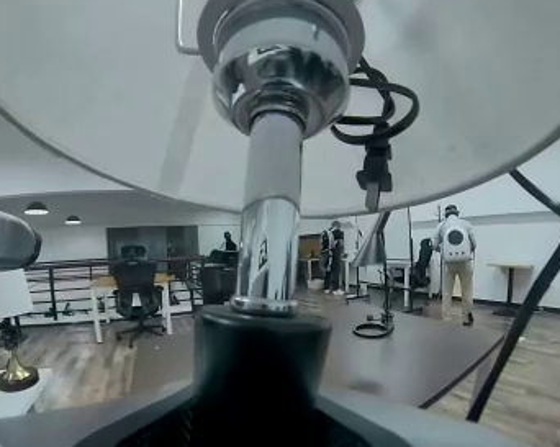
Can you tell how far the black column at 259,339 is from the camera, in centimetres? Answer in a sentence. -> The estimated depth of the black column at 259,339 from the camera is 6.0 centimetres.
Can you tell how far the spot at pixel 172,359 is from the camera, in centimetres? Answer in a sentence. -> The estimated depth of the spot at pixel 172,359 from the camera is 64.9 centimetres.
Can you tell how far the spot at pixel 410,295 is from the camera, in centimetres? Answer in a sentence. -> The estimated depth of the spot at pixel 410,295 from the camera is 356.7 centimetres.
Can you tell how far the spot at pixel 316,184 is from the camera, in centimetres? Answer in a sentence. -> The estimated depth of the spot at pixel 316,184 from the camera is 17.1 centimetres.
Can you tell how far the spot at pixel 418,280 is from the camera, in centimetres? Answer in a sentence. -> The estimated depth of the spot at pixel 418,280 from the camera is 372.6 centimetres.
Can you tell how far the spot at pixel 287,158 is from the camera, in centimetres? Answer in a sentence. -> The estimated depth of the spot at pixel 287,158 from the camera is 8.1 centimetres.
